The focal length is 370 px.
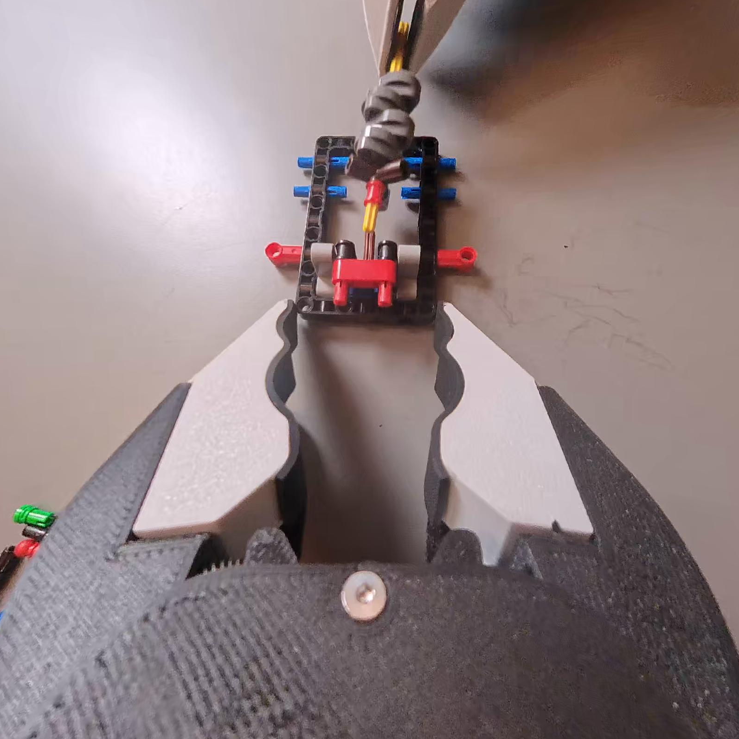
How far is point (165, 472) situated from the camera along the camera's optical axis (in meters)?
0.072

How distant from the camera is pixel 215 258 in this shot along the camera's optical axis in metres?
0.164

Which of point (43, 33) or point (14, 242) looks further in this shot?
point (43, 33)

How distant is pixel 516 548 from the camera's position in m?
0.065

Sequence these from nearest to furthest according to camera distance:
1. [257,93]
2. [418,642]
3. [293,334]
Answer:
[418,642], [293,334], [257,93]

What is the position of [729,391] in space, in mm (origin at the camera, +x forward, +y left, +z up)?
(143, -134, -7)

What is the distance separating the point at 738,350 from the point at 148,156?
0.896 ft

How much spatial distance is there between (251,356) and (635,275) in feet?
0.510

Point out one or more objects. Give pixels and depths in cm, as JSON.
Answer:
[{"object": "red connector", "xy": [363, 270], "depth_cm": 13.1}, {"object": "gears", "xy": [391, 116], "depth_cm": 12.3}]

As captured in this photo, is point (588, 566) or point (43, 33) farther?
point (43, 33)

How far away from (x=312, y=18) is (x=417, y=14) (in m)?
0.103

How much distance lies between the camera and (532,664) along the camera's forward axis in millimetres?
48

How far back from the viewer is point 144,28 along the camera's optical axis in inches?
7.58

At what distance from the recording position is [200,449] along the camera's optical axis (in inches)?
3.02

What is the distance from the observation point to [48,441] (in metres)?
0.152

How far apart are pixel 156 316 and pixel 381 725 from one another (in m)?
0.163

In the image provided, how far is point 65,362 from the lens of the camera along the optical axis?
158mm

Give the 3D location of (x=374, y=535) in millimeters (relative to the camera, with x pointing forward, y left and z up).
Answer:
(141, -1, -59)
